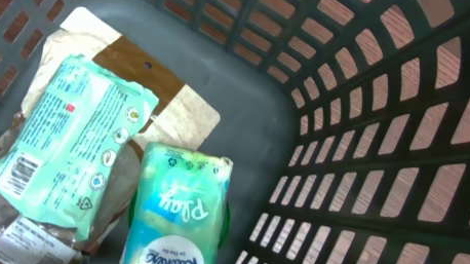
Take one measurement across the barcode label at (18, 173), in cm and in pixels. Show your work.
True size ≈ 2.7 cm
Edges: (7, 192), (29, 156)
Size in pixels = √((29 - 7)² + (192 - 156)²) = 42 px
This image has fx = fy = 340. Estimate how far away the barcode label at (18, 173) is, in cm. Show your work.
Distance from the camera = focal length × true size / size in pixels = 340 × 2.7 / 42 = 21.9 cm
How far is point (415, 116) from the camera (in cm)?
16.5
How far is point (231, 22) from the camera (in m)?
0.256
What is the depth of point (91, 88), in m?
0.246
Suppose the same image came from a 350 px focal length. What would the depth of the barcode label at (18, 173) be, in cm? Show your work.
Distance from the camera = focal length × true size / size in pixels = 350 × 2.7 / 42 = 22.5 cm
